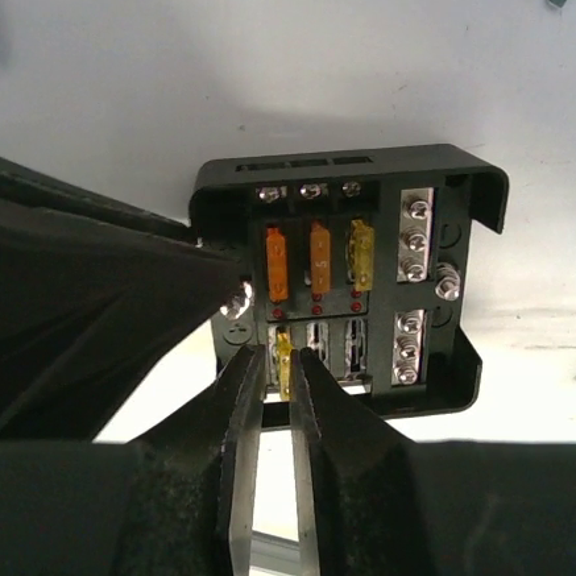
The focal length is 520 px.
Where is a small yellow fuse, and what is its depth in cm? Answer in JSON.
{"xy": [363, 239], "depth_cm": 15.2}
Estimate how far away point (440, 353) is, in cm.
18.6
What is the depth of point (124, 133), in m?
0.162
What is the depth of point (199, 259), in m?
0.128
